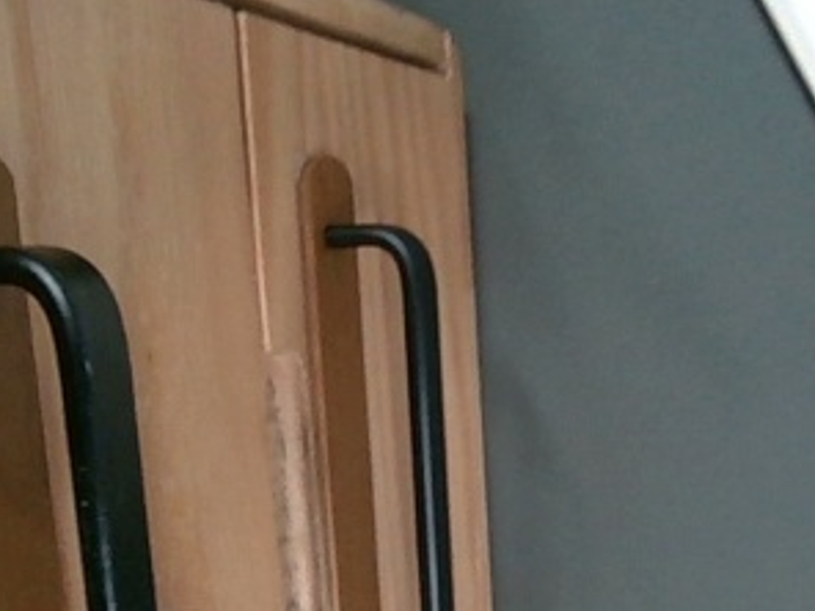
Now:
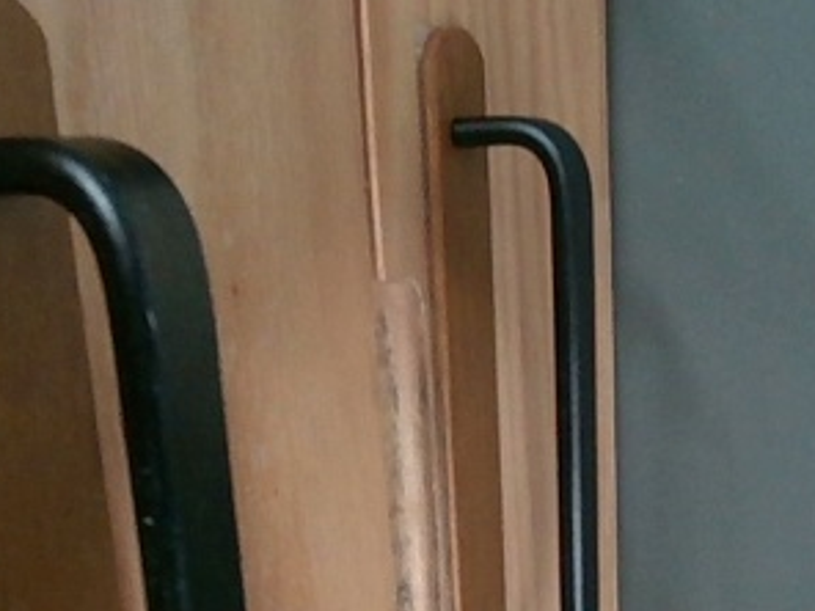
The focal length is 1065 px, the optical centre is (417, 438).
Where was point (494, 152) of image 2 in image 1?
[362, 252]
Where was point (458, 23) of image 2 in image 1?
[330, 152]
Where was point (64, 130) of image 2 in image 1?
[25, 241]
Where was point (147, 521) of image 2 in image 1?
[83, 505]
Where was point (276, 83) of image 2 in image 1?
[182, 203]
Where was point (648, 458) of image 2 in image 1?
[514, 508]
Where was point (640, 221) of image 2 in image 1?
[499, 307]
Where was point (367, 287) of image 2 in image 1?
[256, 358]
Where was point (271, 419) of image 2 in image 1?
[178, 457]
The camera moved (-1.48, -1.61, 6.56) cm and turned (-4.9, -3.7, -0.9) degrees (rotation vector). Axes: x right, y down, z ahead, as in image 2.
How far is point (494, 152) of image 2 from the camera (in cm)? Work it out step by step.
Same point in image 1: (362, 252)
Lens distortion: small
Corrected for the turn = (362, 252) rotated by (4.9, 3.7, 0.9) degrees = (434, 156)
Disparity in x = 434 - 494 = -60 px
Pixels from centre = 434 - 417 = 17 px
Depth = (focal length * move right - pixels from centre * move ahead) / disparity = (1065 * (-1.48) - 17 * 6.56) / (-60) = (-1576.2 - 111.52) / (-60) = -1687.72 / (-60) = 28.1 cm
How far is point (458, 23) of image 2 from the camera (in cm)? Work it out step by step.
Same point in image 1: (330, 152)
Lens distortion: small
Corrected for the turn = (330, 152) rotated by (4.9, 3.7, 0.9) degrees = (403, 52)
Disparity in x = 403 - 458 = -55 px
Pixels from centre = 403 - 417 = -14 px
Depth = (focal length * move right - pixels from centre * move ahead) / disparity = (1065 * (-1.48) - (-14) * 6.56) / (-55) = (-1576.2 - (-91.84)) / (-55) = -1484.36 / (-55) = 27.0 cm
